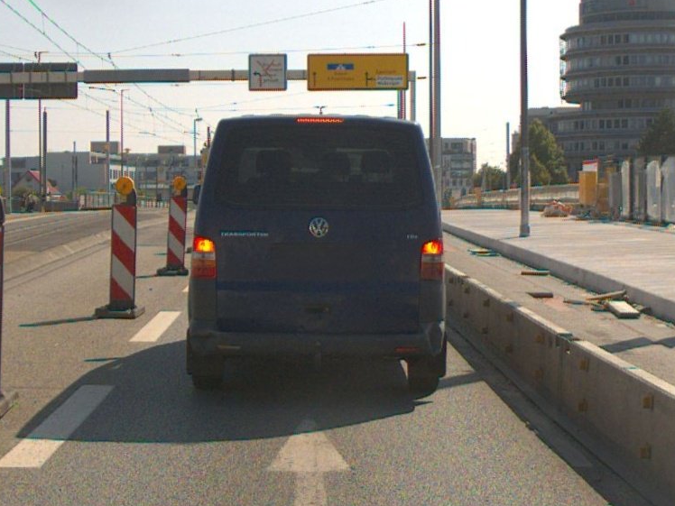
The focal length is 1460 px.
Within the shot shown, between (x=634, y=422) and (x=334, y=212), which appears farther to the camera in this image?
(x=334, y=212)

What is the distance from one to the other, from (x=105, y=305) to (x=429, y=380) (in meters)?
7.56

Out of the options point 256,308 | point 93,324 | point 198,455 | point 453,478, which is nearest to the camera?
point 453,478

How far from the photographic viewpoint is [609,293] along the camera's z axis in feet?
69.8

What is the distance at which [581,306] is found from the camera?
19.4m

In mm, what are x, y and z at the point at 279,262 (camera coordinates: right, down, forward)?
(-397, 55, 9952)

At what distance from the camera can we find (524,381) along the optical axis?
11264mm

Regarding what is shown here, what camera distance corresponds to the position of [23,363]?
12.2 m

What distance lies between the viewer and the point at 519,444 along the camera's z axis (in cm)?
865

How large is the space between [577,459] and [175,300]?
10.7 meters

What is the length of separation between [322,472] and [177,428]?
1.56 metres

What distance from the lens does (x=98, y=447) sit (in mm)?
8450

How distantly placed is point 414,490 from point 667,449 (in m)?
1.28

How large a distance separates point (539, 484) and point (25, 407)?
12.6 feet

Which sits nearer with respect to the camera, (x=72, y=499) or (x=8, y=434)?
(x=72, y=499)

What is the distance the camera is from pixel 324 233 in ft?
32.6

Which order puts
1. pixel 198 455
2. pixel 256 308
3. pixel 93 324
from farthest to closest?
pixel 93 324 → pixel 256 308 → pixel 198 455

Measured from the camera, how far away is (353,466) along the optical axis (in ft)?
25.9

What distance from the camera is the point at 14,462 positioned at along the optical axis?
26.2 feet

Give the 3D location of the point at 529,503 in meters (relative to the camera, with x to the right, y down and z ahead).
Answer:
(0.93, 1.16, 7.15)

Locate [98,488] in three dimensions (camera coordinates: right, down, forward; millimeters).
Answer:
(-1209, 1135, 7431)

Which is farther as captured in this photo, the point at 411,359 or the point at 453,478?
the point at 411,359

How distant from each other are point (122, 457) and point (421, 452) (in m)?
1.70
